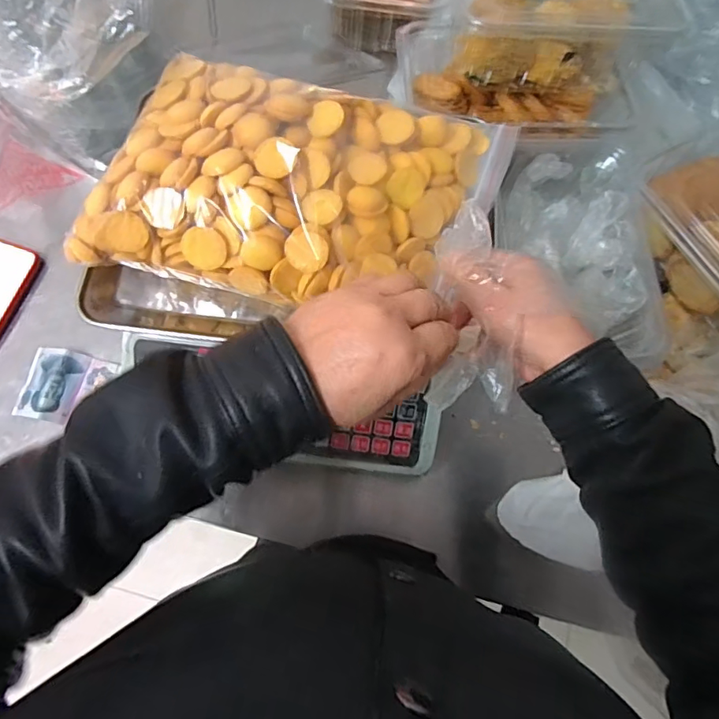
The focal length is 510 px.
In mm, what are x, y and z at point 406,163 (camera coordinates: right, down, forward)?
(34, -149, 370)

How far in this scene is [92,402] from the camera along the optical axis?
234 mm

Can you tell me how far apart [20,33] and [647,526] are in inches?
20.13

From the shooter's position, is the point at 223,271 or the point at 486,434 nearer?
the point at 223,271

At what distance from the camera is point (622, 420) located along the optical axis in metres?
0.29

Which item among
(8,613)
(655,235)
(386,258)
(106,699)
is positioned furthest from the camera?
(655,235)

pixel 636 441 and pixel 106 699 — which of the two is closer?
pixel 106 699

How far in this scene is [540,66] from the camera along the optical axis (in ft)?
1.57

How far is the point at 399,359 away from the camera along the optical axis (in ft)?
0.78

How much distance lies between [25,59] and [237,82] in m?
0.16

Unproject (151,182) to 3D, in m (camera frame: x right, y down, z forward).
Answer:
(-0.143, -0.122, 0.327)

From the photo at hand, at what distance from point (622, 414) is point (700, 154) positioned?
1.201ft

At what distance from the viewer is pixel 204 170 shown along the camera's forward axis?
32.8 centimetres

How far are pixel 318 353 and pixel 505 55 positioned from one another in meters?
0.38

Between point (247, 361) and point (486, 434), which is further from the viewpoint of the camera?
point (486, 434)

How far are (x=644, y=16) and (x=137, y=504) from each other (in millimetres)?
584

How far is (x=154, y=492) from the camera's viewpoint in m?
0.23

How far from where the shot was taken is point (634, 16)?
1.531 feet

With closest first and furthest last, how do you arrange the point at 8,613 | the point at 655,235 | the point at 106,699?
the point at 106,699 < the point at 8,613 < the point at 655,235

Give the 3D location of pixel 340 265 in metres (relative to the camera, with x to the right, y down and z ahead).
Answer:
(-0.014, -0.066, 0.343)

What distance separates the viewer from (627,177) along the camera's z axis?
0.48 m

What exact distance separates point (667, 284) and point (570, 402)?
31.1cm

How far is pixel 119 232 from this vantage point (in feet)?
1.11
